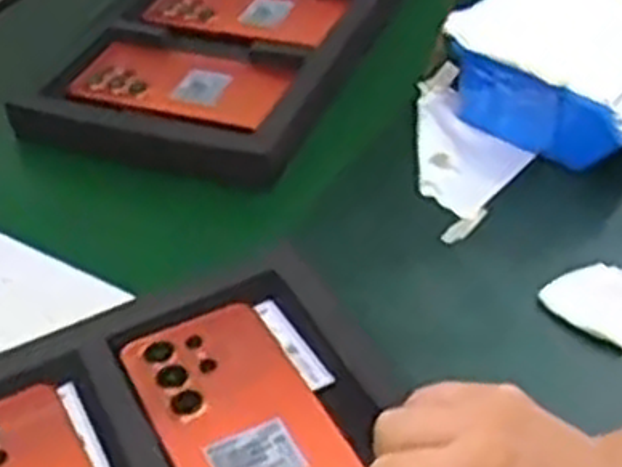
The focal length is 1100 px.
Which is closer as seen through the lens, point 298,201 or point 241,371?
point 241,371

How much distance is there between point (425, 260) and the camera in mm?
669

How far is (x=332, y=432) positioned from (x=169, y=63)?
40.4 centimetres

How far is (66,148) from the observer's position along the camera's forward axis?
2.629ft

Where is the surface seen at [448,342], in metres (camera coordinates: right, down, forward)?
(0.074, 0.059, 0.611)

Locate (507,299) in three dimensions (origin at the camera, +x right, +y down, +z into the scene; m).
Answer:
(0.113, 0.037, 0.646)

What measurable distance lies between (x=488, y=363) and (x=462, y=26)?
235mm

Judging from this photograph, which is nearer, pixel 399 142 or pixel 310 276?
pixel 310 276

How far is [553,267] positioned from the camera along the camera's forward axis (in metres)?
0.656

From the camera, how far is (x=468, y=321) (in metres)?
0.629

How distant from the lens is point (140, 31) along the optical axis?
2.830 ft

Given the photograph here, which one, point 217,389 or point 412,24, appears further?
point 412,24

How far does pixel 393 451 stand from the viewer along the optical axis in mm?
449

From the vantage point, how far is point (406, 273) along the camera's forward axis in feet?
2.161

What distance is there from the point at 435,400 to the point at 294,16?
471mm

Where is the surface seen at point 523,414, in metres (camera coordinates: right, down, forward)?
(0.084, 0.072, 0.451)

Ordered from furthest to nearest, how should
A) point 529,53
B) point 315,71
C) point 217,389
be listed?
point 315,71 → point 529,53 → point 217,389

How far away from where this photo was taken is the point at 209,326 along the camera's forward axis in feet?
1.897

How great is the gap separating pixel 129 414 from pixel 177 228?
0.670 ft

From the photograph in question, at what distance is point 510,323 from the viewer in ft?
2.060

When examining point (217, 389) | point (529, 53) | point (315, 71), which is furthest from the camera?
point (315, 71)

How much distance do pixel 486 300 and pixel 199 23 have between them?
1.190 ft

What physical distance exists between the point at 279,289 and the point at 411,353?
0.079 metres
